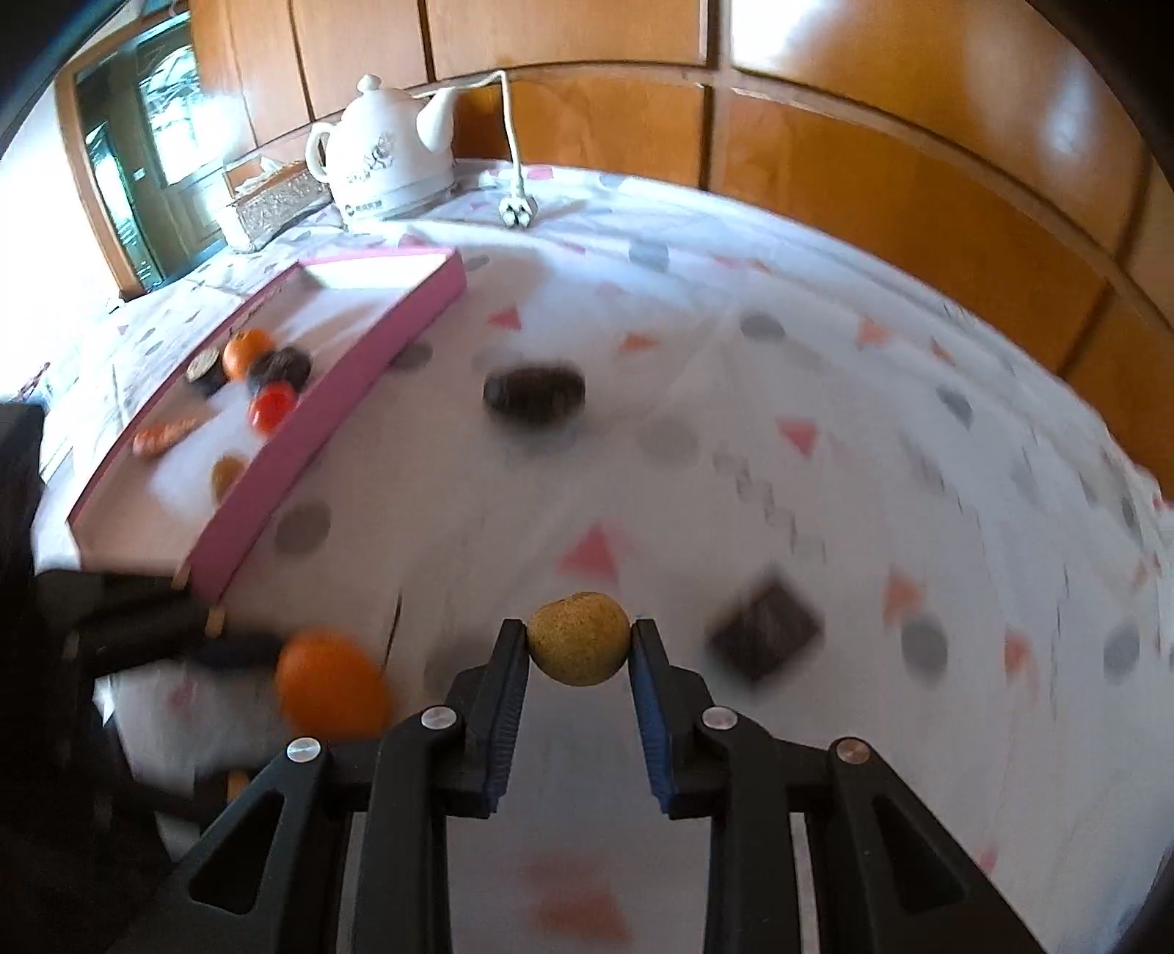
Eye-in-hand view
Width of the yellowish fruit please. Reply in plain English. That'd be about 2.6 cm.
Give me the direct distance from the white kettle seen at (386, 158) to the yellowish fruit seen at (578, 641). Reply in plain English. Just about 50.8 cm.
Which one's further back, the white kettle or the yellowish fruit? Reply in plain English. The white kettle, I'd say.
